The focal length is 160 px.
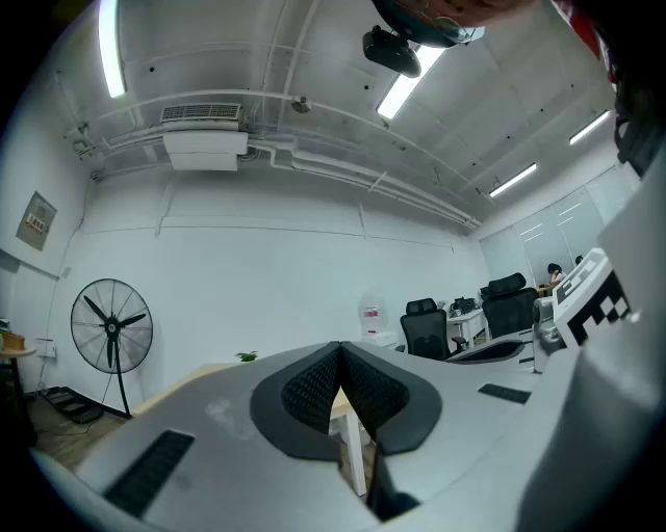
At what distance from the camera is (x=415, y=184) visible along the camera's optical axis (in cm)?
278.8

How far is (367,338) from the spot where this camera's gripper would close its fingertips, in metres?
1.643

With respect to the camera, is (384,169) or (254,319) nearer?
(254,319)

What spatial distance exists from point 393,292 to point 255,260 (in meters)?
1.738

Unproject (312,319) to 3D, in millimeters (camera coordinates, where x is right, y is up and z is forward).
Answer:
(-238, -544, 1516)

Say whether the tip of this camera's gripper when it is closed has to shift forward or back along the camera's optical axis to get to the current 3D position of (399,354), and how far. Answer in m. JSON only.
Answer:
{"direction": "back", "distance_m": 0.025}

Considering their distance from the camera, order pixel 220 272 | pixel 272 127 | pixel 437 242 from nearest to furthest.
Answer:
pixel 220 272 < pixel 272 127 < pixel 437 242

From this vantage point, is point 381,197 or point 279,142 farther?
point 381,197

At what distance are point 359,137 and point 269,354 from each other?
2998 millimetres

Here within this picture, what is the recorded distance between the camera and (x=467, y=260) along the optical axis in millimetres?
3424

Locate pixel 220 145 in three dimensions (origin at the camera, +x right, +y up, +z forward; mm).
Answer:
(-1177, 1216, 1137)

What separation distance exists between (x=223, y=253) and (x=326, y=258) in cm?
109.5

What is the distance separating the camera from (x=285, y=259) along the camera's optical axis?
159.8 centimetres

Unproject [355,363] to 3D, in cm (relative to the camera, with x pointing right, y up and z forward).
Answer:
(1.2, -6.1, 8.8)

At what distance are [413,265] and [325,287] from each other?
5.086 feet

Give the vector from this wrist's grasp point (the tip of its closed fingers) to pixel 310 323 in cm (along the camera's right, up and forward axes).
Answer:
(-26.4, -52.7, 138.3)

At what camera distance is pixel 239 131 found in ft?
3.720

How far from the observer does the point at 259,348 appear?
1.234 m

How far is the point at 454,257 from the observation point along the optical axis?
3099 millimetres

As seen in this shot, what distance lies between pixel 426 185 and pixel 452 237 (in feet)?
5.008

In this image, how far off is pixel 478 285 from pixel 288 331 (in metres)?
4.615

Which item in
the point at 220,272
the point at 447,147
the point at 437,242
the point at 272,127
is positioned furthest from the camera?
the point at 437,242

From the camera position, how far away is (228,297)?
4.133 feet

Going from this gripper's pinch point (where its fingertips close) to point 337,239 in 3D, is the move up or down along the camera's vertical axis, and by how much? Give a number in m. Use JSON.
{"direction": "up", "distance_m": 0.380}

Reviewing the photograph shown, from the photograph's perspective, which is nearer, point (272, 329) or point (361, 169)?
point (272, 329)

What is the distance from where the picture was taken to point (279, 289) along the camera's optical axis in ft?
4.853

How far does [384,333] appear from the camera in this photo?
1.523m
